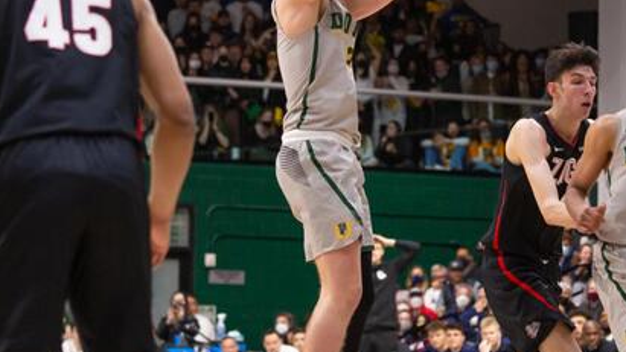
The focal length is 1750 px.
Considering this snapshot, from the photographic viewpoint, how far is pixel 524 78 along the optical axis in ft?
84.8

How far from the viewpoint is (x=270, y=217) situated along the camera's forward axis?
83.0 feet

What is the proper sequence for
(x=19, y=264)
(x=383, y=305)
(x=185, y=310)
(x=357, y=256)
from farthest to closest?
1. (x=185, y=310)
2. (x=383, y=305)
3. (x=357, y=256)
4. (x=19, y=264)

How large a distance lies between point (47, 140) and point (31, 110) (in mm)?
88

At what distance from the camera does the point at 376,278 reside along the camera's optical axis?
54.2 ft

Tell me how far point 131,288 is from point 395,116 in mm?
19543

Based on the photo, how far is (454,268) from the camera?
2181 cm

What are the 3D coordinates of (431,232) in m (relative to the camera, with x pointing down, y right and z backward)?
(0.82, 1.72, -25.33)

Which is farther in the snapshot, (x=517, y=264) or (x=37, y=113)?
(x=517, y=264)

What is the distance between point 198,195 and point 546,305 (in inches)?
669

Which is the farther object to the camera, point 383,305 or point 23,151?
point 383,305

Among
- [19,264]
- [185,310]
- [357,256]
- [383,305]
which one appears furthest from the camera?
[185,310]

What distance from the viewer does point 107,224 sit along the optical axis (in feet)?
14.4

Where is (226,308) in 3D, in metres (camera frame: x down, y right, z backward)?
(1.89, -1.24, -25.12)

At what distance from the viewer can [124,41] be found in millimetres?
4547

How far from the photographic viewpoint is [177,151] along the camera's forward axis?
4.64 meters

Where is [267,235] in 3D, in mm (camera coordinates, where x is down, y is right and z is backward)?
(854, -655, -25264)

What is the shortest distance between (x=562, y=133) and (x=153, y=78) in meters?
3.69

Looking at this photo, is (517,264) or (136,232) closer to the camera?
(136,232)

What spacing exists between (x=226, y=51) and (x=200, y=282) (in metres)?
3.33

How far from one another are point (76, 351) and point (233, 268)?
444 centimetres

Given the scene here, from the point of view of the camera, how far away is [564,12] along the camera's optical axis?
104 ft

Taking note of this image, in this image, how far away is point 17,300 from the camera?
4.36 meters
